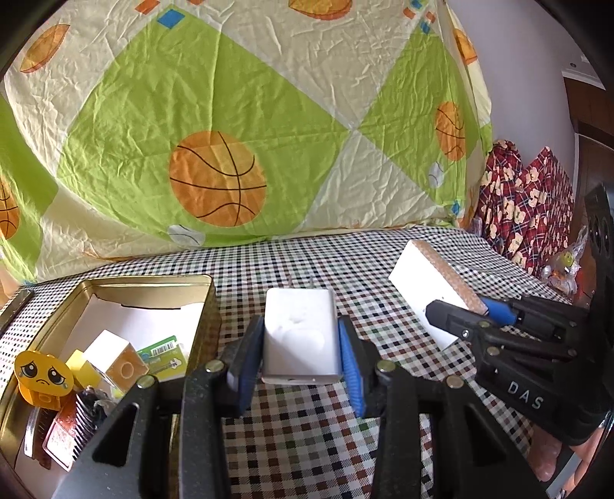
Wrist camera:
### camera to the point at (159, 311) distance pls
About 23.7 cm.

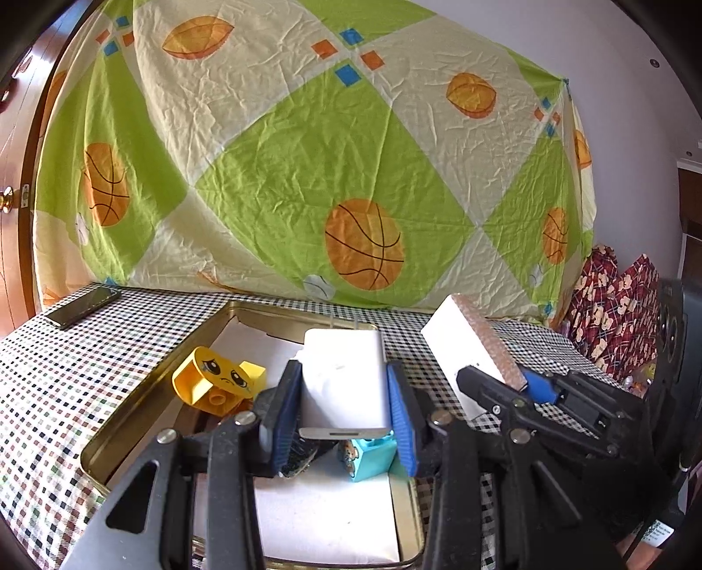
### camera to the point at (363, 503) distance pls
About 14.6 cm.

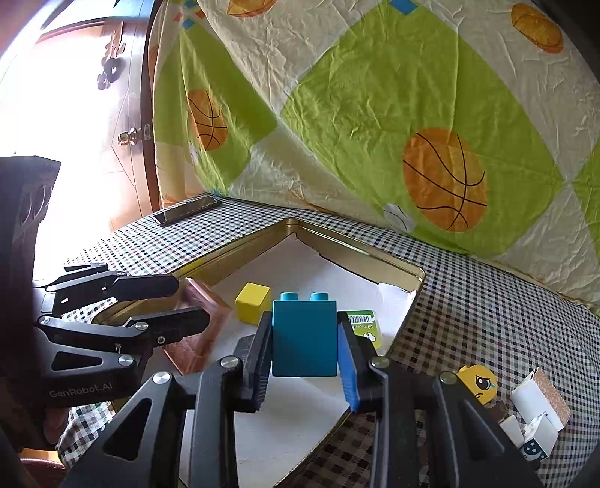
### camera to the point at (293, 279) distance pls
About 27.1 cm.

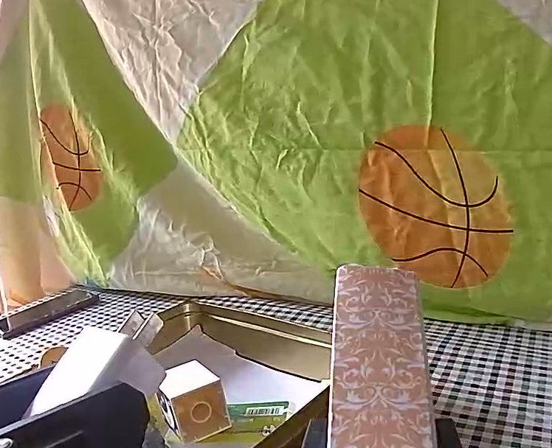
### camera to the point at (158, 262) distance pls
About 59.5 cm.

